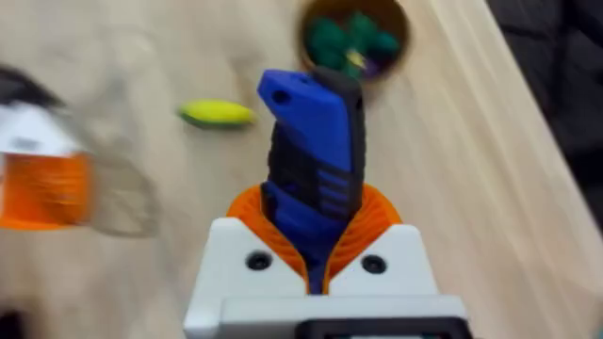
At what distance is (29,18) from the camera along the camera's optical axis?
0.45 m

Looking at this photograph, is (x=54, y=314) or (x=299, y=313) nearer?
(x=299, y=313)

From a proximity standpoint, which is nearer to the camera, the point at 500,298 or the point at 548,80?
the point at 500,298

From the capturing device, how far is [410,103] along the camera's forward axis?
0.51 metres

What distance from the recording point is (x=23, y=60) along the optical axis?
44.0cm

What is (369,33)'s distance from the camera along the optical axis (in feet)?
1.53

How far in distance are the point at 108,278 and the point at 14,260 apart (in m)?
0.11

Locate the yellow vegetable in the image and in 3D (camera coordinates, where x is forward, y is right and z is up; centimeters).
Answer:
(217, 114), at (43.9, -11.2, 6.4)

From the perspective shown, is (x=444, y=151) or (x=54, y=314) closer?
(x=54, y=314)

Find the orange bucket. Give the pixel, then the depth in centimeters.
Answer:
(355, 38), 46.2 centimeters

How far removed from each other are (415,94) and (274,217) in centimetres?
41.0

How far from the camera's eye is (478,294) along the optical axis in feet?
1.56

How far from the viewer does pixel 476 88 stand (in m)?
0.53

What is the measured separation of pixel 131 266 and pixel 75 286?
0.214 feet

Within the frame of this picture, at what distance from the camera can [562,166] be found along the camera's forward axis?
529 millimetres

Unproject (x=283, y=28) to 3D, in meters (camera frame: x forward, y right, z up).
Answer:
(0.496, -0.032, 0.196)

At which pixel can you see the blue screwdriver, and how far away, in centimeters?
(311, 161), 14.8 centimeters

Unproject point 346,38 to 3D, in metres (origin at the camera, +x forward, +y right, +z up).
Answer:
(0.463, 0.055, 0.171)

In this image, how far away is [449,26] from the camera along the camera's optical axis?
53.9 cm

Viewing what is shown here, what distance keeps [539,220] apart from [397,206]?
22.1 cm
